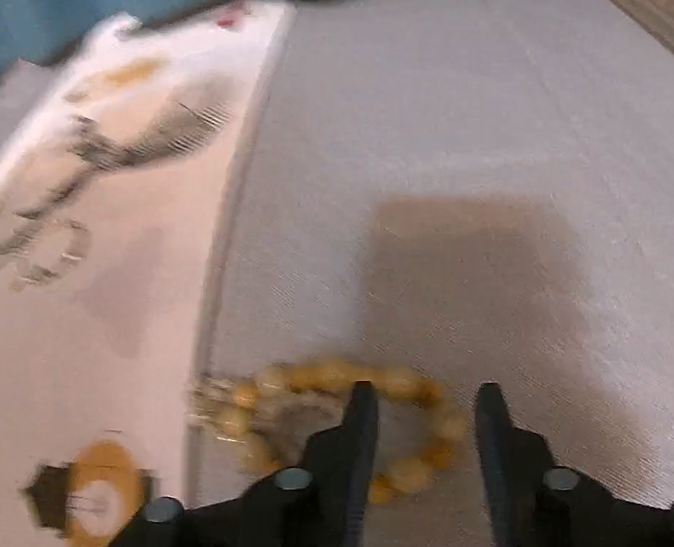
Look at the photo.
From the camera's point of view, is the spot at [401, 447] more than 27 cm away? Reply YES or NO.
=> NO
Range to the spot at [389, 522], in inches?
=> It's 5.1 in away.
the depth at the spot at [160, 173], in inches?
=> 10.5 in from the camera.
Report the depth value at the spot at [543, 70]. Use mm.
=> Around 272 mm.
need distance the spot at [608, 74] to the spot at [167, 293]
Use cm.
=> The distance is about 32.4 cm.
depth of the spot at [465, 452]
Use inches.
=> It's 5.4 in away.
